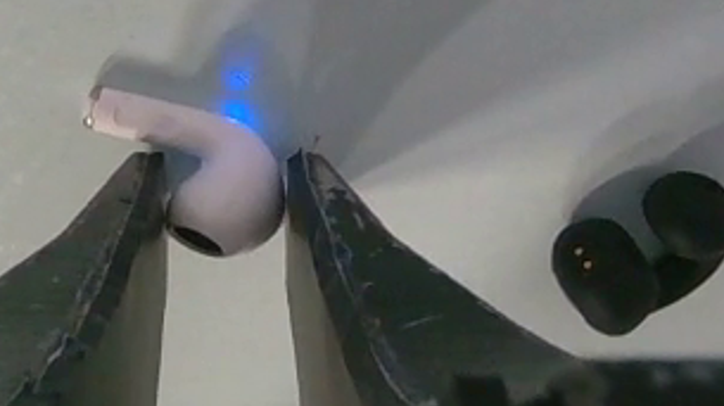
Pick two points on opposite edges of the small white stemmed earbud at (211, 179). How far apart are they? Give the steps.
Actual size ≈ 2.6 cm
Endpoints: (146, 97), (260, 241)
Size in pixels = √((260 - 146)² + (241 - 97)²) = 184 px
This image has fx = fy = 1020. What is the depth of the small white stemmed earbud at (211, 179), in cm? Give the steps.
Depth = focal length × actual size / size in pixels = 1020 × 2.6 / 184 = 14.4 cm
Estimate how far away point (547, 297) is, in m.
0.160
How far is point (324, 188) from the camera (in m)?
0.124
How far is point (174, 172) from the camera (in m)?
0.144
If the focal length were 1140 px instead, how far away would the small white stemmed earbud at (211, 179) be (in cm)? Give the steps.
Depth = focal length × actual size / size in pixels = 1140 × 2.6 / 184 = 16.1 cm
